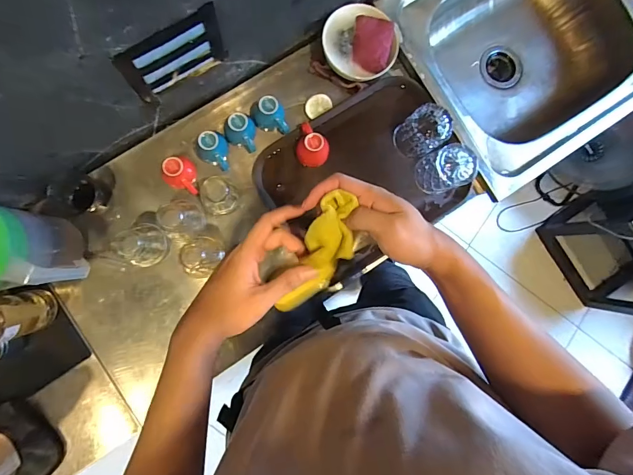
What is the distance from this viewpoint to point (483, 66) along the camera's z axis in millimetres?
891

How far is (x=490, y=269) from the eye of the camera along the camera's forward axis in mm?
1563

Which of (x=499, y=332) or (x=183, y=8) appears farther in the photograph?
(x=183, y=8)

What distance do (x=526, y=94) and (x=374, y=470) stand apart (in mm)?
964

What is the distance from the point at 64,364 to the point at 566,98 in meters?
1.352

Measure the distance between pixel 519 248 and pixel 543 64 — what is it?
0.854 metres

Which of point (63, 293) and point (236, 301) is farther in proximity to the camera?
point (63, 293)

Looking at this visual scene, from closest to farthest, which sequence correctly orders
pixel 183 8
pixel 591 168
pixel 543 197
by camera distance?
pixel 183 8
pixel 591 168
pixel 543 197

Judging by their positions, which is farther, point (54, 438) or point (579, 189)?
point (579, 189)

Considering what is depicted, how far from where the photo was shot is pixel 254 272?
0.377 m

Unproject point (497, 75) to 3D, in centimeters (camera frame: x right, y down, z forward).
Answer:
(46.3, -41.6, 92.7)

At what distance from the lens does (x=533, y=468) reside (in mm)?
210

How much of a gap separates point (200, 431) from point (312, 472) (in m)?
0.173

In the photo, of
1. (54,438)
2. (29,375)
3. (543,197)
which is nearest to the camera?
(54,438)

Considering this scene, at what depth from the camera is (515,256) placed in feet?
5.189

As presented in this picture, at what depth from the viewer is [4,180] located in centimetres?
53.7

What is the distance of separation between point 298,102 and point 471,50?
48.3cm

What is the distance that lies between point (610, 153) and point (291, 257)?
1.391 m

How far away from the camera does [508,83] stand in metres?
0.915

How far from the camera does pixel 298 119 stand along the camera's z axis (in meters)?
0.720

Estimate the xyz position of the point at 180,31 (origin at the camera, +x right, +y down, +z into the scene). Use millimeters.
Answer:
(-187, -284, 482)

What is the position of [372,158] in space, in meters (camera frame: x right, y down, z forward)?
(0.122, -0.174, 0.787)

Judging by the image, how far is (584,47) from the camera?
890 mm
